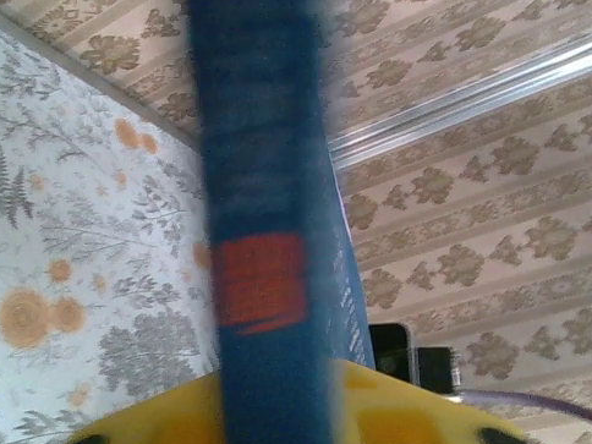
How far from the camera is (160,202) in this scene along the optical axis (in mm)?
581

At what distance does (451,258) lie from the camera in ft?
2.522

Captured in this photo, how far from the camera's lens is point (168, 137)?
2.122ft

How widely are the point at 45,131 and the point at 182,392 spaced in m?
0.441

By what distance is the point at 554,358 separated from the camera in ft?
2.240

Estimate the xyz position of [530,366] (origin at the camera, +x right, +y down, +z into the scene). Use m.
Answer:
(0.334, 0.206, 0.692)

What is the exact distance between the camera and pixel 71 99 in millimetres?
489

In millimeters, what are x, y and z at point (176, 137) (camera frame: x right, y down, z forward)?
(-177, -125, 696)

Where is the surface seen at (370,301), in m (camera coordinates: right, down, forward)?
(0.123, 0.132, 0.806)

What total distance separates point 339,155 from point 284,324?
2.723 feet

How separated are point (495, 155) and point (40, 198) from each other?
66.6 centimetres

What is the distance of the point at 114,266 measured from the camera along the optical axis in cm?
47.1

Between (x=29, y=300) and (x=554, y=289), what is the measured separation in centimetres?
67.4

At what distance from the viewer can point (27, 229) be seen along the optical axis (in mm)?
389

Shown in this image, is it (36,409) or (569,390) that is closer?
(36,409)

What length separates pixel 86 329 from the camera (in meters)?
0.413

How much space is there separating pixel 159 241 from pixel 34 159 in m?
0.173

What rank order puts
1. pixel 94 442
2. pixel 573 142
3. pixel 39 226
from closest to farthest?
pixel 94 442 → pixel 39 226 → pixel 573 142

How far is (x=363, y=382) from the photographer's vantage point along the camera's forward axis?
0.088m

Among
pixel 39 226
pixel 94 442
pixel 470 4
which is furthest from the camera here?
pixel 470 4

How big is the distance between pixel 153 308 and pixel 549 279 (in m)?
0.561

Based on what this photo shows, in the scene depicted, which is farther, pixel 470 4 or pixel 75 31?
pixel 470 4

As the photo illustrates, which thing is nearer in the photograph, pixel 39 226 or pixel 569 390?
pixel 39 226
